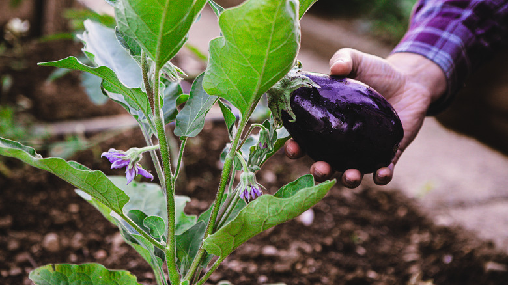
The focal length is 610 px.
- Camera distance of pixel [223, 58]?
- 519 mm
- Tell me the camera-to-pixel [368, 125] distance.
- 622 mm
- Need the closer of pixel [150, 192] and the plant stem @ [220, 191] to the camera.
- The plant stem @ [220, 191]
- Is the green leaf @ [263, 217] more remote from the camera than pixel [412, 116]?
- Nope
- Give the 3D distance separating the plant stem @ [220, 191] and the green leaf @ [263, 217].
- 70 mm
